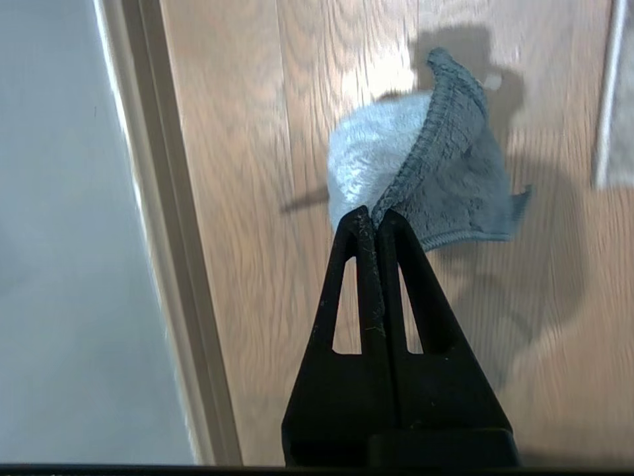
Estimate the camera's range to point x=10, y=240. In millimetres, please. 285 mm.
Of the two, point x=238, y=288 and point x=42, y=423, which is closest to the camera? Point x=42, y=423.
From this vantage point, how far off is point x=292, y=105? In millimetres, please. 422 mm.
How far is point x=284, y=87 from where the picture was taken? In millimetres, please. 418 mm.
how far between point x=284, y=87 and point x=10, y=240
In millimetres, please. 258 mm.
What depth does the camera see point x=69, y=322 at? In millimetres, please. 336 mm.
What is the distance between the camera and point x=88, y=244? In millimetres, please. 352 mm.
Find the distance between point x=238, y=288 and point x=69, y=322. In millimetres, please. 198 mm.
